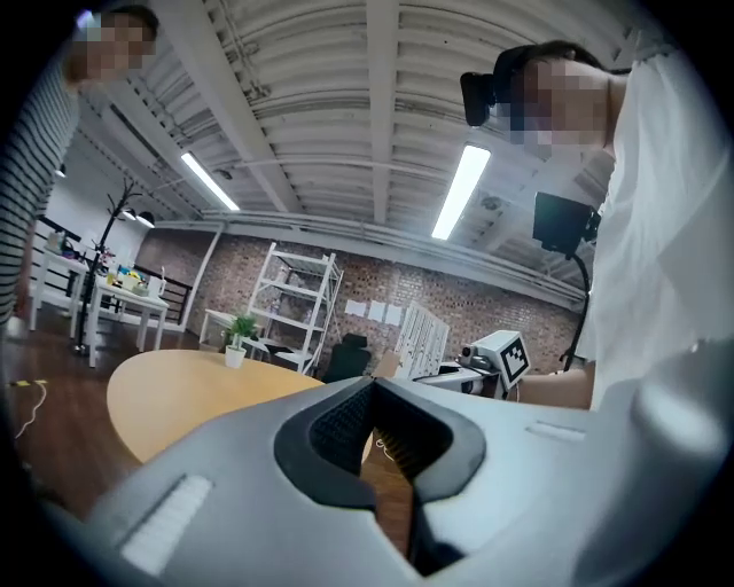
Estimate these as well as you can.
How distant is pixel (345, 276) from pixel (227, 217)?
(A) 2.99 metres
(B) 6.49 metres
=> A
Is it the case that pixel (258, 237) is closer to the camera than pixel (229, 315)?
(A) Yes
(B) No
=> B
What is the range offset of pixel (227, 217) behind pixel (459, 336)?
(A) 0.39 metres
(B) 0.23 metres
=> A
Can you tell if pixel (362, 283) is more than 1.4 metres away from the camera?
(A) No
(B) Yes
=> B
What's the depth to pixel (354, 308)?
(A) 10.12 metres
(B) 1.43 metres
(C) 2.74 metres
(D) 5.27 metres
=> C
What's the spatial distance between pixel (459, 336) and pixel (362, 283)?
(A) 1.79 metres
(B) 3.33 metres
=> A
